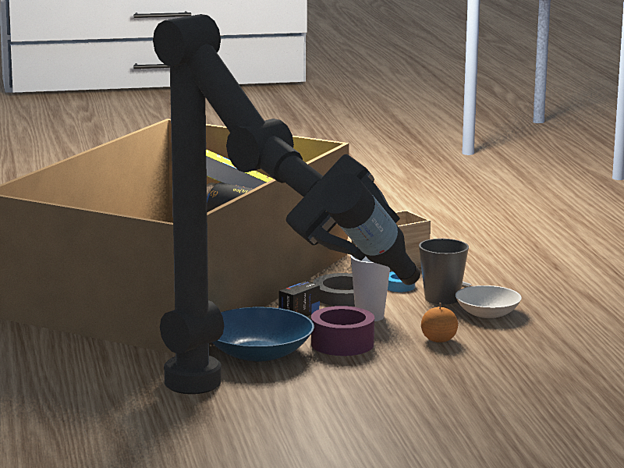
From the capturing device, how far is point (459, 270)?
9.643 feet

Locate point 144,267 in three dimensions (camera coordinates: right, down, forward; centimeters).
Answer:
(-26.9, 5.5, 270.2)

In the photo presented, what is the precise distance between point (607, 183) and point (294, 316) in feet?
3.880

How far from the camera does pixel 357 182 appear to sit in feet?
7.156

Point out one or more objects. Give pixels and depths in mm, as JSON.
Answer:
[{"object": "bottle", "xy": [368, 225], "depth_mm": 2203}, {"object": "bowl", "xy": [263, 333], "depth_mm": 2786}]

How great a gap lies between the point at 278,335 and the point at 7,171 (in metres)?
1.214

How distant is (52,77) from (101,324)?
182.5 centimetres

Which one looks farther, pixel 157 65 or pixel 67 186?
pixel 157 65

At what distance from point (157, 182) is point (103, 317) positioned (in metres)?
0.600

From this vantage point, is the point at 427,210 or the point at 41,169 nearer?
the point at 41,169

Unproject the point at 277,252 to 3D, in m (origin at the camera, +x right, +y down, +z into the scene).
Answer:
(-0.061, 0.032, 2.951)

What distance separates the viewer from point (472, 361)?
106.39 inches

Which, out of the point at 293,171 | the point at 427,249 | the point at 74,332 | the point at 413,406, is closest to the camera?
the point at 293,171

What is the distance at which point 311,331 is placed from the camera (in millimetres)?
2701

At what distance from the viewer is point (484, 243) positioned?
3.293 metres

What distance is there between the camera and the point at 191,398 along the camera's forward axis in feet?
8.357

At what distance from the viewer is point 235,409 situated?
250.9 cm

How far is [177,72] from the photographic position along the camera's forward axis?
2434mm
